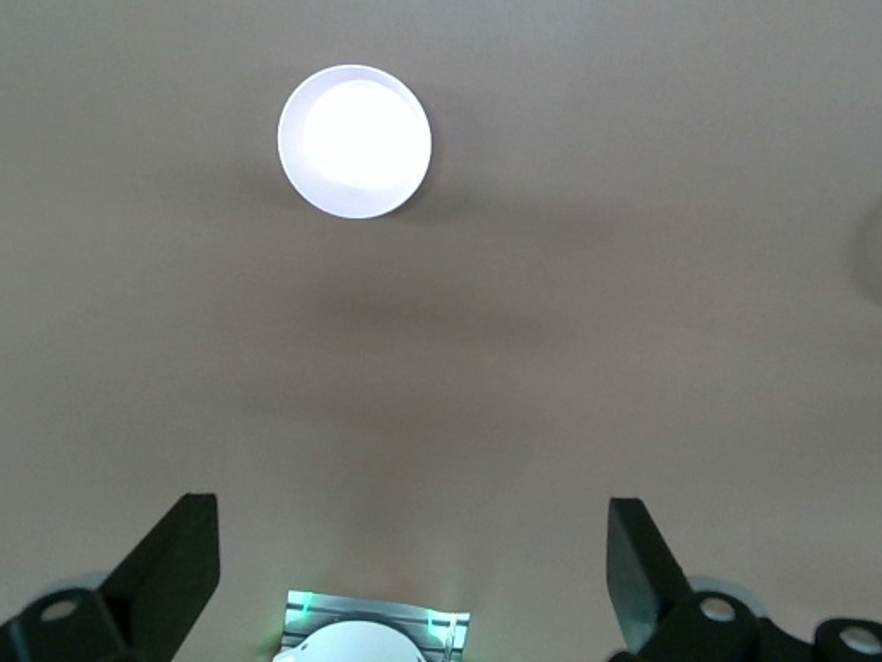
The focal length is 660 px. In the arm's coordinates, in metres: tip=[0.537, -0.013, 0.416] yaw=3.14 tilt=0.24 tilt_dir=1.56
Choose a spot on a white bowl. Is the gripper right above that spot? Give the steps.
White bowl: pixel (355, 142)
Spot straight below the gripper: (445, 171)
Gap right in the image: about -0.075 m
Gap up in the image: about 0.027 m
Image right, in the arm's axes = (cos(yaw), sin(yaw)) = (cos(3.14), sin(3.14)) = (-1.000, 0.002)
Image up, in the arm's axes = (-sin(yaw), cos(yaw)) = (-0.002, -1.000)
Move = gap right * image right + gap up * image up = -0.075 * (-1.000, 0.002) + 0.027 * (-0.002, -1.000) = (0.075, -0.027) m
Goal = tip + move = (0.537, -0.013) + (0.075, -0.027) = (0.612, -0.040) m
Length of the move = sqrt(0.075^2 + (-0.027)^2) = 0.080 m
Lined up (within 0.02 m)? 0.080 >= 0.02, so no
